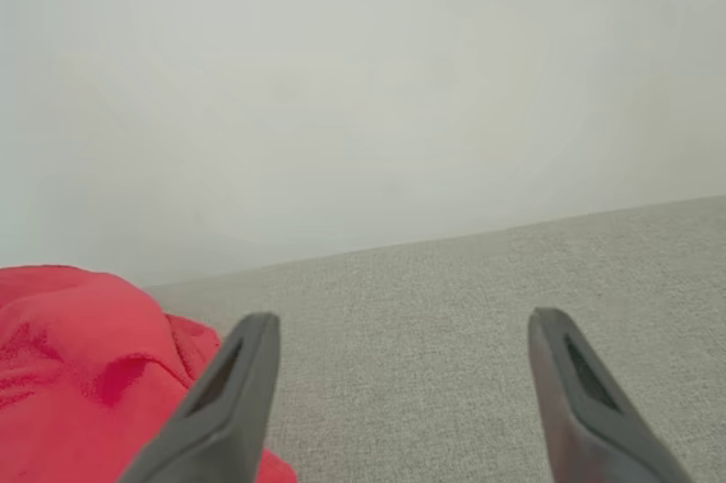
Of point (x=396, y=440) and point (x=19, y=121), point (x=396, y=440) is lower.
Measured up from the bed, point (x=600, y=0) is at 5 inches.
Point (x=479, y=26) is 4 inches above the bed.
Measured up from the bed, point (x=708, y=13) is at 4 inches.
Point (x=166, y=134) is 2 inches above the bed.
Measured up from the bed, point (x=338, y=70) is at 3 inches.
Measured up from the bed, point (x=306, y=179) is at 0 inches.
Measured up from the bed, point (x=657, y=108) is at 1 inch.
